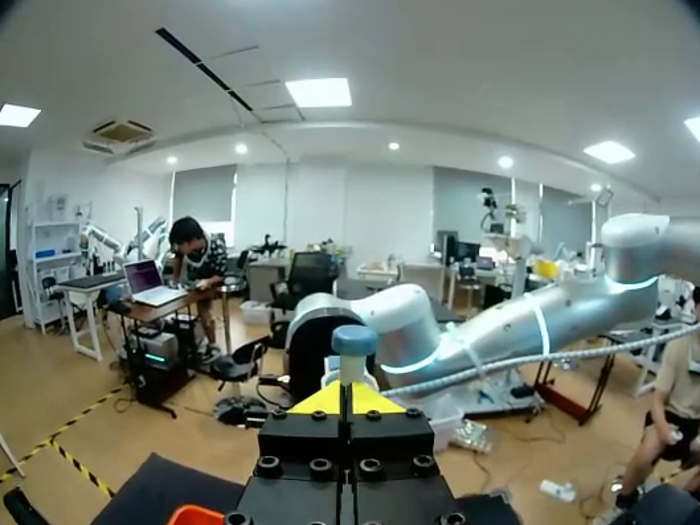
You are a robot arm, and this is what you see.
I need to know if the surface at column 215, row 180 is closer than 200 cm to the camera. no
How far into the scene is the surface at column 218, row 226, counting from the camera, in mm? 5022
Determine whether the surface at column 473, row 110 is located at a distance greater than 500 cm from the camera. no
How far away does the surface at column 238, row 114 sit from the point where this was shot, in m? 2.894
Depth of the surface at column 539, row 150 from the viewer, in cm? 302.7
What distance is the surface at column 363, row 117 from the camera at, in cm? 313.8
